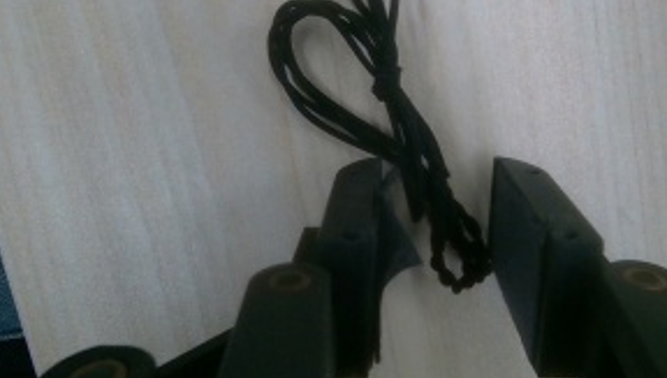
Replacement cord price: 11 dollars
Question: If you measured straight from the surface at (589,82) to the desk at (654,61) with a ruler, what would you get? A rough figure will do.
Answer: About 16mm.

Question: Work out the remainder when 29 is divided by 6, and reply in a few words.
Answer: The remainder is 5

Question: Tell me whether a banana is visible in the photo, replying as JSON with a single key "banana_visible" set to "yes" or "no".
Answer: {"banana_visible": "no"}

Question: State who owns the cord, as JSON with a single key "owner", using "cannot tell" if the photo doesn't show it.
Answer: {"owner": "cannot tell"}

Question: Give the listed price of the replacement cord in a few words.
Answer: 11 dollars

Question: I'd like the distance from the camera to the surface at (121,126). A rough figure will do.
Answer: About 124mm.

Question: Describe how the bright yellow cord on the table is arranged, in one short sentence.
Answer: The cord is actually black, and it is looped and bundled together.

Question: Need depth of the desk at (654,61) from the camera. A rough figure will do.
Answer: About 107mm.

